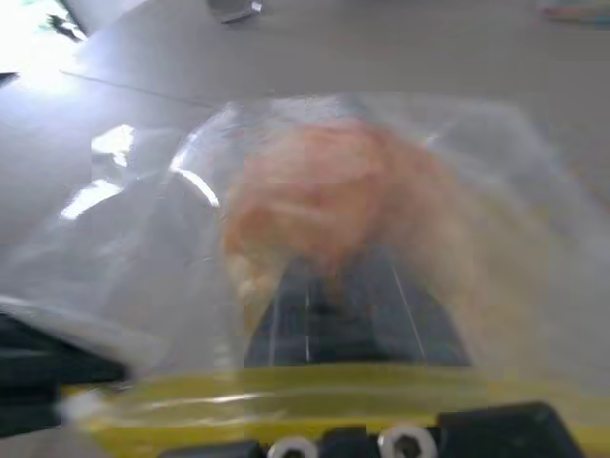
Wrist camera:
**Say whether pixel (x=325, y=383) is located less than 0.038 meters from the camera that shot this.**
no

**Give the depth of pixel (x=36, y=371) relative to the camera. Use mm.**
104 millimeters

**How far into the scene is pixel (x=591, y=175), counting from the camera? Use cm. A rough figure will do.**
21 centimeters

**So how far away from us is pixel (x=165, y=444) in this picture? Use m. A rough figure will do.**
0.08 meters

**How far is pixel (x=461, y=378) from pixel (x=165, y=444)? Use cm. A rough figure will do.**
7 centimeters

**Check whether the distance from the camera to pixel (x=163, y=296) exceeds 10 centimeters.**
yes

